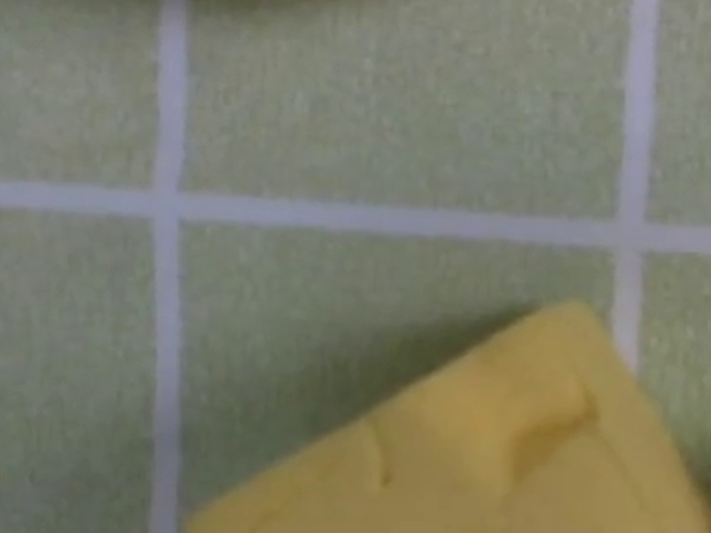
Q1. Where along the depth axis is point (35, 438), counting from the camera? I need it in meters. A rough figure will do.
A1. Around 0.17 meters

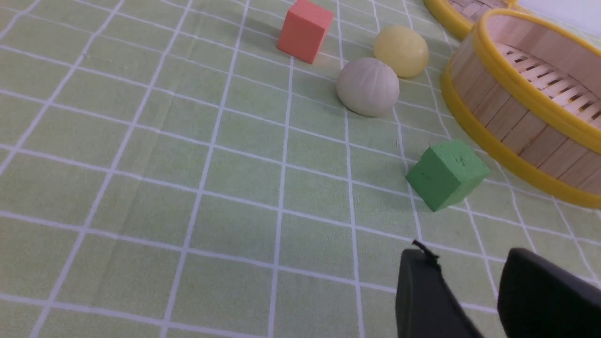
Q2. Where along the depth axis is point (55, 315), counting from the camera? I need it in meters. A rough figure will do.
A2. Around 0.18 meters

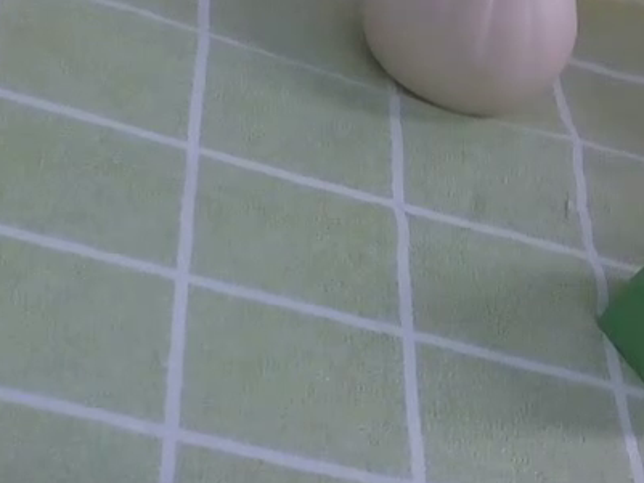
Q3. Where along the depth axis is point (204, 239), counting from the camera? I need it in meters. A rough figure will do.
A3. Around 0.29 meters

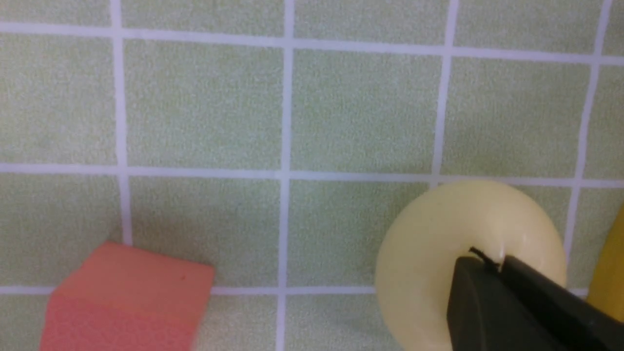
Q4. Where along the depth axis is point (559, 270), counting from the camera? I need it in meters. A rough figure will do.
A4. Around 0.12 meters

